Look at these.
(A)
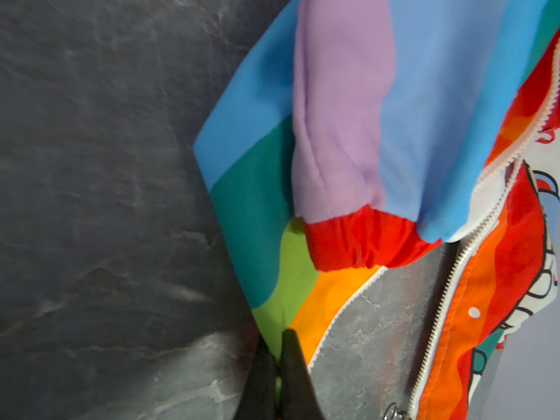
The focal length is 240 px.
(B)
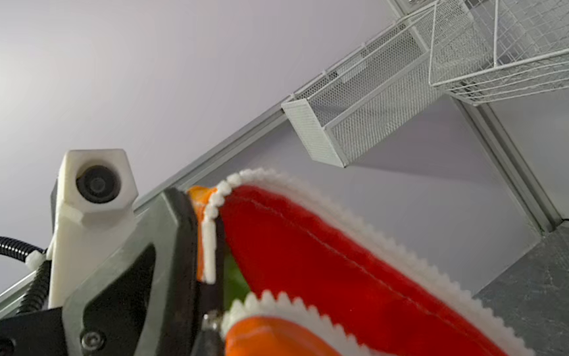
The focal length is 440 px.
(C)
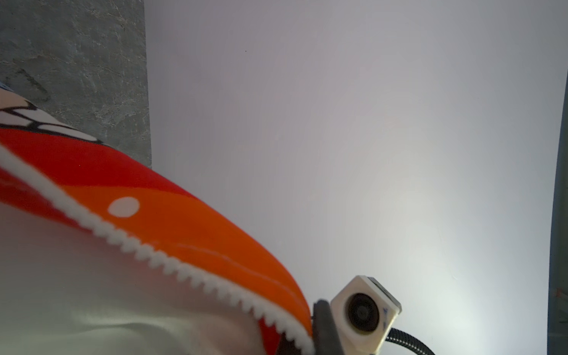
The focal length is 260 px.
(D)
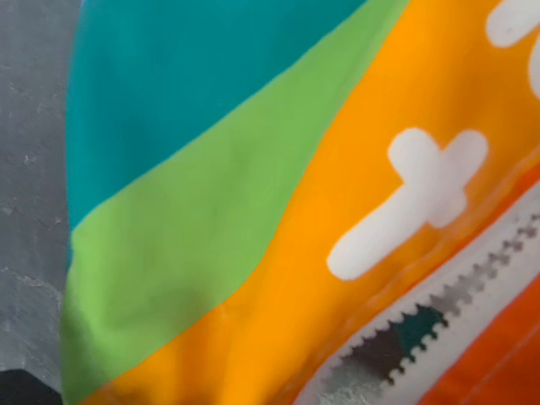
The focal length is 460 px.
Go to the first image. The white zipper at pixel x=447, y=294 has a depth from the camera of 8.6 inches.
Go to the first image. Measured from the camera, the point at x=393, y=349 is 8.0 inches away.
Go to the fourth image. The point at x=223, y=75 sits 4.1 inches from the camera.
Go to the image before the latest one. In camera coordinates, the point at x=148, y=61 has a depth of 22.8 inches.
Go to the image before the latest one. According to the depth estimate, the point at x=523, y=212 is 22.5 inches from the camera.
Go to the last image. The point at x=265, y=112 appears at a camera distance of 4.0 inches.
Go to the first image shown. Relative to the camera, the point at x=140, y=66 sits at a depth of 2.7 inches.
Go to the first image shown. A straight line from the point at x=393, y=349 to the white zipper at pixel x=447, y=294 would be 2.6 inches long.
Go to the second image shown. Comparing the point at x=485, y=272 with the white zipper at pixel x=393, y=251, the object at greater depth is the point at x=485, y=272.
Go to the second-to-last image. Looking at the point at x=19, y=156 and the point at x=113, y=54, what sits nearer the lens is the point at x=19, y=156.
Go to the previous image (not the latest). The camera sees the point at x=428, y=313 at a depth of 24.3 inches.
